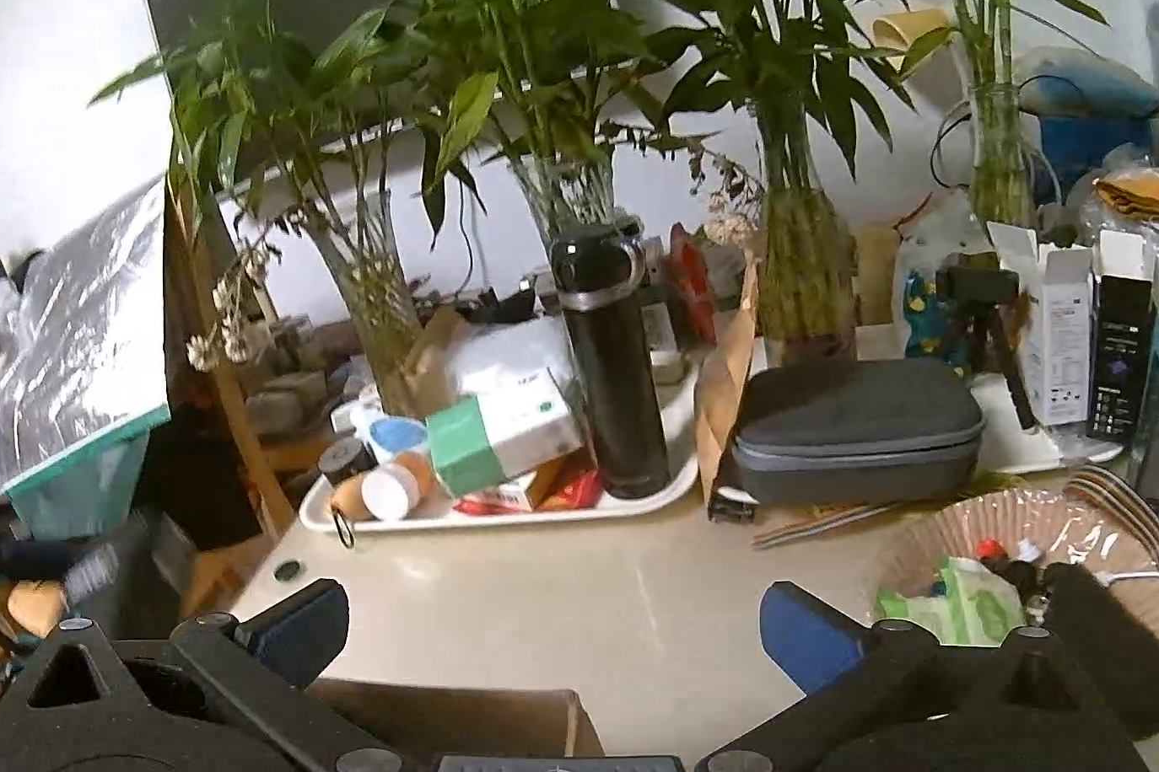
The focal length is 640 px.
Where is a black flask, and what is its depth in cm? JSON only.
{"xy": [616, 372], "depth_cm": 52.0}
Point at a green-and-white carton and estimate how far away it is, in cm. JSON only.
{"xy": [502, 431], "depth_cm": 56.9}
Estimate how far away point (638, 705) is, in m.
0.399
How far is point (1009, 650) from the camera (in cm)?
7.5
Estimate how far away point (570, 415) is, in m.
0.567
